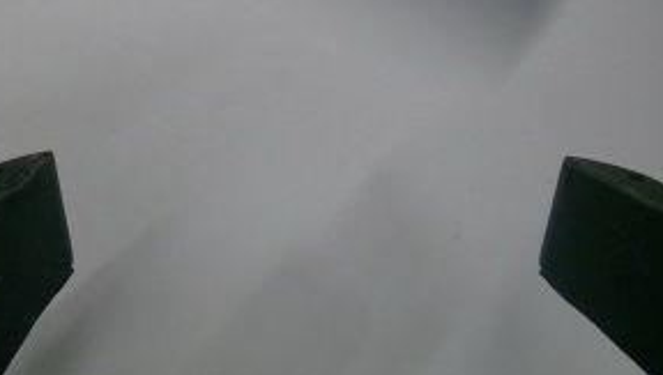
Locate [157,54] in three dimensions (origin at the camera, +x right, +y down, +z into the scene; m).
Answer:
(-0.052, -0.040, 0.145)

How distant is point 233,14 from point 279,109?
0.132 feet

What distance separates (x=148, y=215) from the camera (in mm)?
120

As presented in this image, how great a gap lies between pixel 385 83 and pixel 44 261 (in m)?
0.116

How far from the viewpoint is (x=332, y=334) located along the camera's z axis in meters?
0.119

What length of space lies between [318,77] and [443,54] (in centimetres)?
4.8

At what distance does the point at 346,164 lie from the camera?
0.470 feet

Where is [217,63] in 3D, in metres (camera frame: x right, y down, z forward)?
(-0.035, -0.038, 0.149)

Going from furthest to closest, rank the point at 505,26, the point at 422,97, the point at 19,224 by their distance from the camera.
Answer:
the point at 505,26 → the point at 422,97 → the point at 19,224

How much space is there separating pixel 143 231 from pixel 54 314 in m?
0.027

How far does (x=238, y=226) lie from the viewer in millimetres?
125

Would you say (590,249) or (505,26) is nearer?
(590,249)

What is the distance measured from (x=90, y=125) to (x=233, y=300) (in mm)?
61

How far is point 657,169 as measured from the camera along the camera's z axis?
175mm

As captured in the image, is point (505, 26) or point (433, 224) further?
point (505, 26)

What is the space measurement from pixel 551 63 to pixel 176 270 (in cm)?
15.1

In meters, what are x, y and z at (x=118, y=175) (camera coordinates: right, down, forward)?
(-0.055, -0.003, 0.123)

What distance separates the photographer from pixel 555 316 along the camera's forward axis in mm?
138

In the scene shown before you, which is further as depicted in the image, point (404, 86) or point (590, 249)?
point (404, 86)

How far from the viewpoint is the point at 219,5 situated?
161 millimetres

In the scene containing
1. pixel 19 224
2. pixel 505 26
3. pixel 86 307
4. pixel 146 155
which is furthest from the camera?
pixel 505 26

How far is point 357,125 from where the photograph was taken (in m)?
0.151

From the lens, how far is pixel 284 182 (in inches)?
5.31
